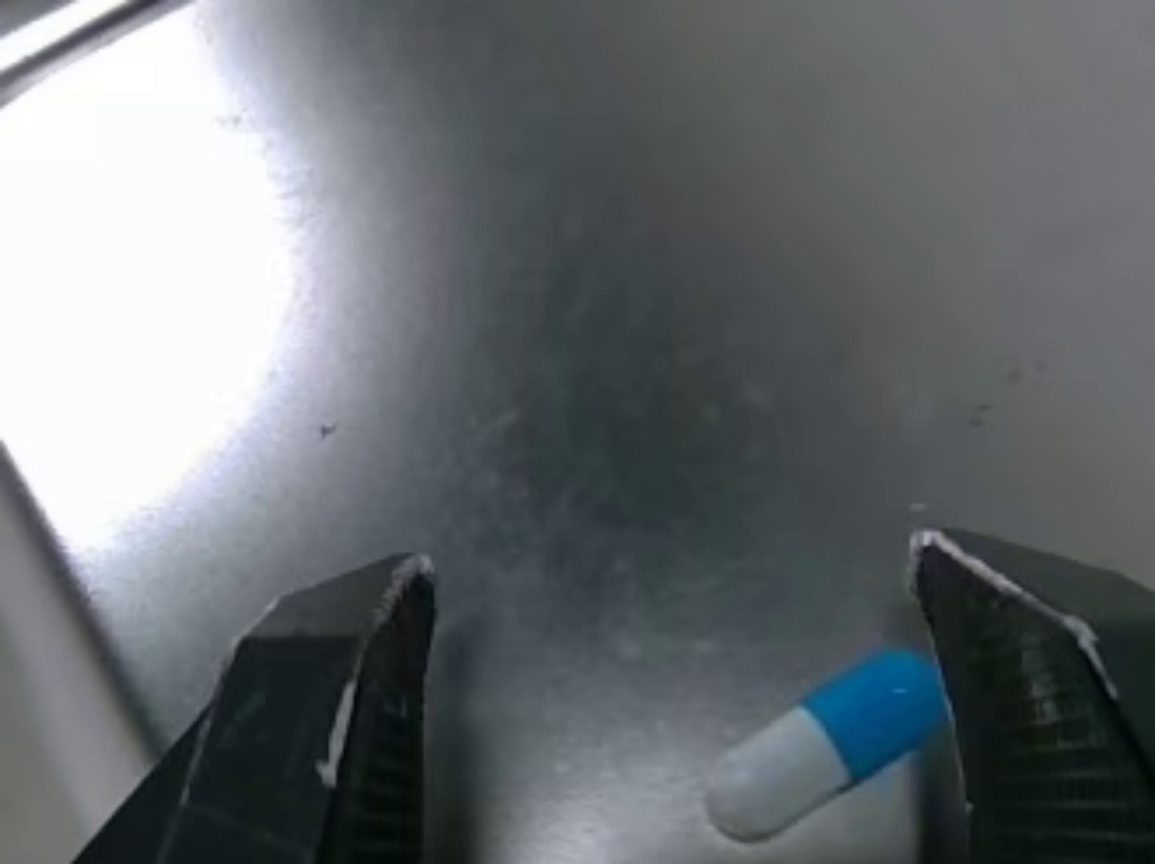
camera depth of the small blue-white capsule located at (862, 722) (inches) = 4
